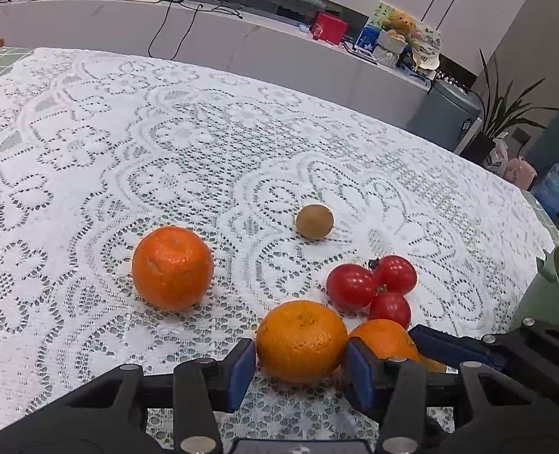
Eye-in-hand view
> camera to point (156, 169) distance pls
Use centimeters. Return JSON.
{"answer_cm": 25.8}
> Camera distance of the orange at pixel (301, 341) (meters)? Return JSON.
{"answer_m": 0.136}
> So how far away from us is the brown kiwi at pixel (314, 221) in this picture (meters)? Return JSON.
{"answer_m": 0.244}
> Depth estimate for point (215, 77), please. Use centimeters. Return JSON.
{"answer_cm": 42.7}
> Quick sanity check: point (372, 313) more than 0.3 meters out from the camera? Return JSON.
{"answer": false}
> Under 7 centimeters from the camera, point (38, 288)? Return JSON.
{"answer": false}
